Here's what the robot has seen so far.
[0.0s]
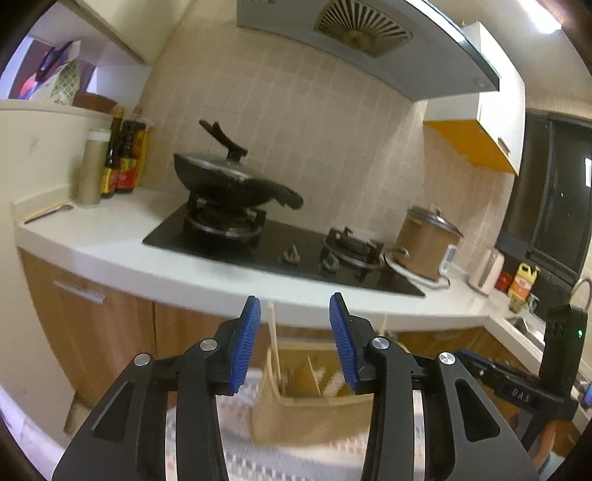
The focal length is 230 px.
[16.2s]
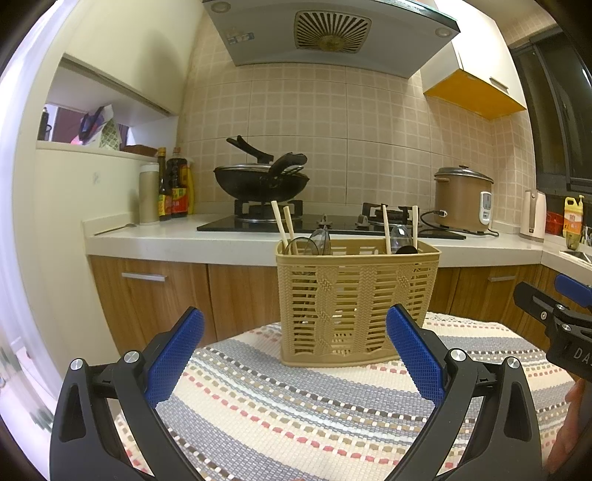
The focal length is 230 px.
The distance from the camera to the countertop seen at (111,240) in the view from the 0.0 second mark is 322 mm.
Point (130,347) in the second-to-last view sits 352 mm from the camera.
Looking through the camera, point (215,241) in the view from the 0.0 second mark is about 482 mm away.
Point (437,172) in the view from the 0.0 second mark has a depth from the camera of 1013 mm.
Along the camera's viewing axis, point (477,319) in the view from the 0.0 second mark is 585 mm out.
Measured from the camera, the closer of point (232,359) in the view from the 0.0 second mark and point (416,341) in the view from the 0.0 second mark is point (232,359) in the view from the 0.0 second mark.
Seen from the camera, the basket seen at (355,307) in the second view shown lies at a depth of 230 mm.
